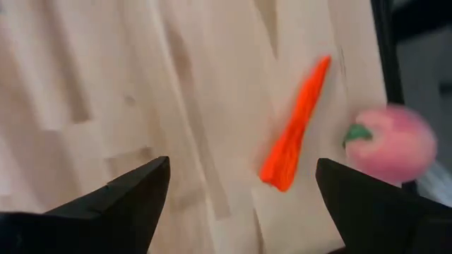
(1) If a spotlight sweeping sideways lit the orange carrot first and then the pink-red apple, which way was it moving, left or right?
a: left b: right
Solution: b
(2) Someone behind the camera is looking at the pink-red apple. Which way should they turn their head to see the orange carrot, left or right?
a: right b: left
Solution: b
